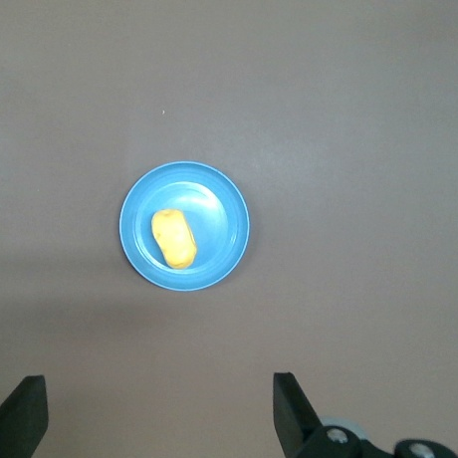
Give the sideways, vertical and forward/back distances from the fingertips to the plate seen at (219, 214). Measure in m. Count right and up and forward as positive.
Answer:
[0.067, 0.049, 0.436]
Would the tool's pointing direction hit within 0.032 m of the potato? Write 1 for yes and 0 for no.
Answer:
1
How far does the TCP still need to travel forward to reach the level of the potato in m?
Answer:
0.401
